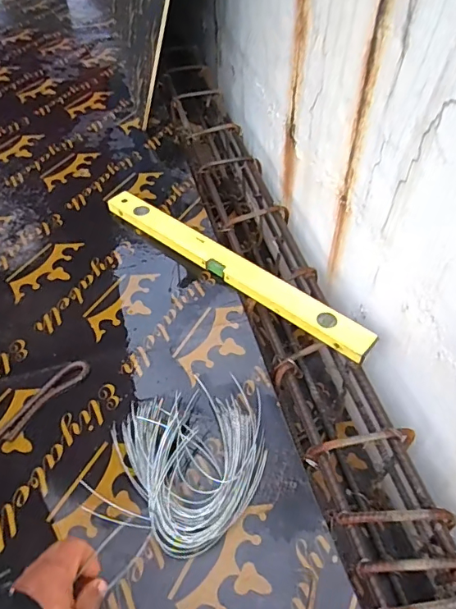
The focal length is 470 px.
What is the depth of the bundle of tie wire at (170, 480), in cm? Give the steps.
Endpoints: (198, 380), (198, 555)
Real span ≈ 22.7 cm
Apparent span = 555 − 380 = 175 px
Depth = focal length × real span ÷ apparent span = 470 × 22.7 ÷ 175 = 61.0 cm
